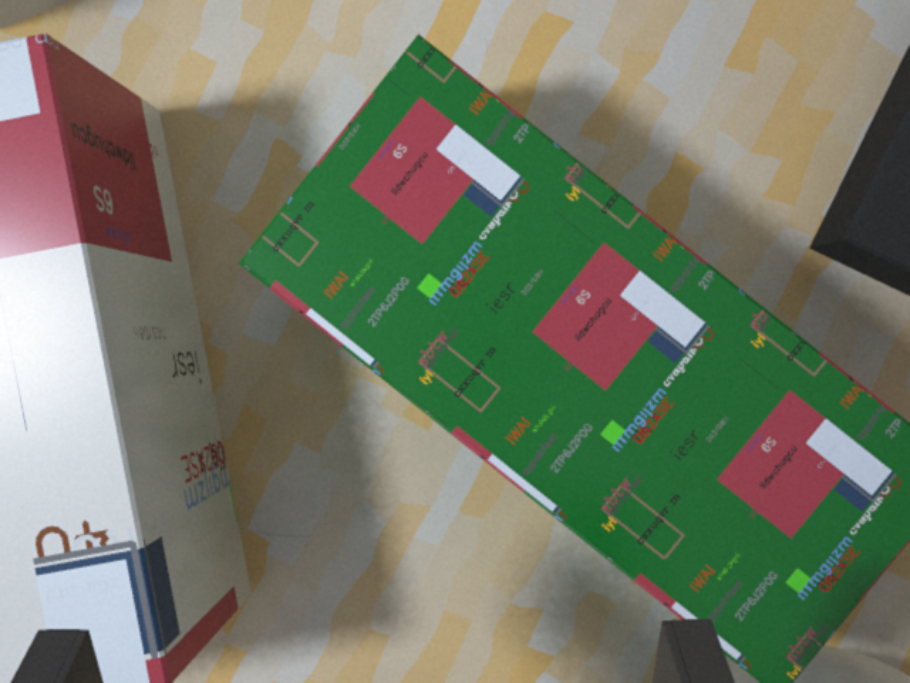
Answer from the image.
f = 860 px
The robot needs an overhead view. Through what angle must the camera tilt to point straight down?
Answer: 2°
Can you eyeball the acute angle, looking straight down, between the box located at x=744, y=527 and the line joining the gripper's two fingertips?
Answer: 39°
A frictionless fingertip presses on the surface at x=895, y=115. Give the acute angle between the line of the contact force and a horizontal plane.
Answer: 0°
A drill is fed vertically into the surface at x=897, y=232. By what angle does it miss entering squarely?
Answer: 0°
